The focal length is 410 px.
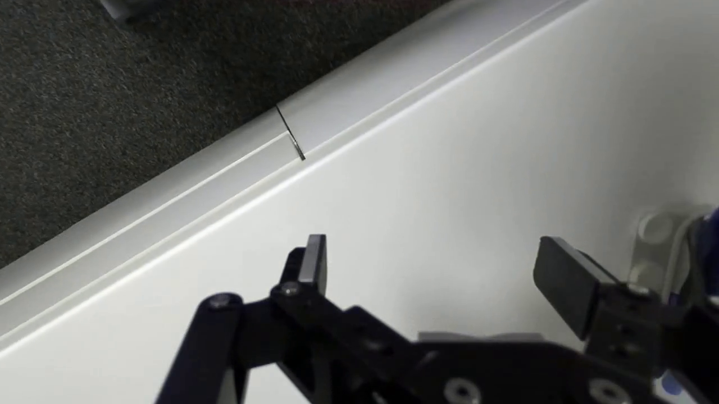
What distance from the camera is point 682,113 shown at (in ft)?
1.22

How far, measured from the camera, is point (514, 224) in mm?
360

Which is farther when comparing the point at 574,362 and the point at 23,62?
the point at 23,62

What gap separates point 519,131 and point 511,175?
0.124ft

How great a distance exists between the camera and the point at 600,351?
3.54 inches

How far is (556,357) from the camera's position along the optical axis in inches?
3.80

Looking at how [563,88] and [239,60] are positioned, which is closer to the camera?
[563,88]

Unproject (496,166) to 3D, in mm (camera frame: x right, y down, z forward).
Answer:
(112, -31, 344)

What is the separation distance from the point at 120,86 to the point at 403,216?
3.709 ft

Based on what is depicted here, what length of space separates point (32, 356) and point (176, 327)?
0.10 m

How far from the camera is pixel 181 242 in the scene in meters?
0.31

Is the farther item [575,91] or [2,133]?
[2,133]

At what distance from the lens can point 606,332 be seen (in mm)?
96

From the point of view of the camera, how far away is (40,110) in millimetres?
1123

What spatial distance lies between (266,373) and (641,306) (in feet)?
1.00

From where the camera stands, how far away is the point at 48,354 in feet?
0.99

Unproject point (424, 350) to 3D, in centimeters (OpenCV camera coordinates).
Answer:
(1.3, 3.2, 8.9)

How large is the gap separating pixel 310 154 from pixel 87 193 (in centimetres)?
118.4

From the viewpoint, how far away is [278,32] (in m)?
1.21

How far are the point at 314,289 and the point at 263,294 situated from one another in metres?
0.22

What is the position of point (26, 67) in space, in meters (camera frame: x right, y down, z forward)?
(-0.883, -0.359, 1.086)

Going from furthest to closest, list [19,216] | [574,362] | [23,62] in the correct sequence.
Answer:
[19,216]
[23,62]
[574,362]

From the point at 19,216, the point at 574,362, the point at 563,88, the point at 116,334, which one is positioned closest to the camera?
the point at 574,362
